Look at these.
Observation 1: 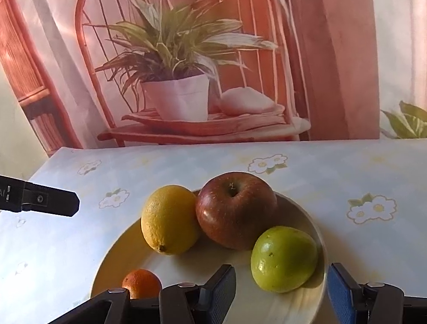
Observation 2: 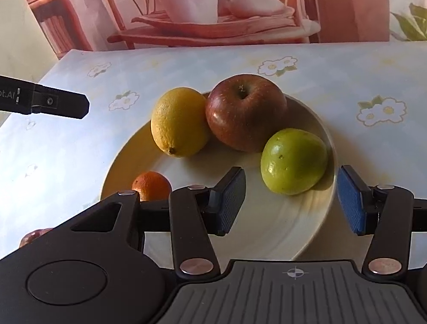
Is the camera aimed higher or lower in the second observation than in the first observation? lower
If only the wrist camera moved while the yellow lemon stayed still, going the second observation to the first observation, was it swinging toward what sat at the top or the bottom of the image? the top
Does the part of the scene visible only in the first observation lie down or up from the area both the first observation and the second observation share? up
